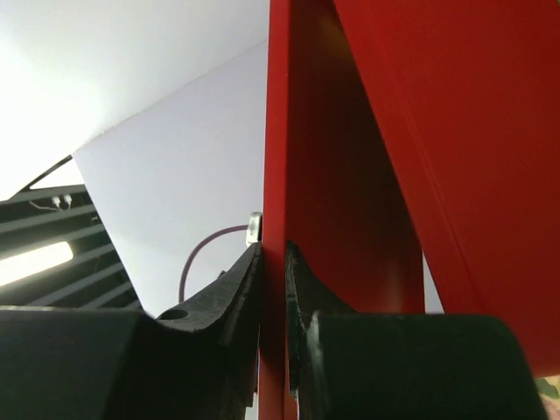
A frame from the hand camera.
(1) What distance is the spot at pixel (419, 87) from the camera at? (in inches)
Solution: Approximately 5.1 inches.
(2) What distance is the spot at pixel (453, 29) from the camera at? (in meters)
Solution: About 0.130 meters.
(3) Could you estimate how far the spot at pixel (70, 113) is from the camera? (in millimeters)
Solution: It's about 724 millimeters away.
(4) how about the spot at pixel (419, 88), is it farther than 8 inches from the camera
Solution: Nope
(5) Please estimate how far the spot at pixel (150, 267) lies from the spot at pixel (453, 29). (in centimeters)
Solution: About 99.2 centimeters apart.
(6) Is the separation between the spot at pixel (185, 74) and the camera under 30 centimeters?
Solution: Nope
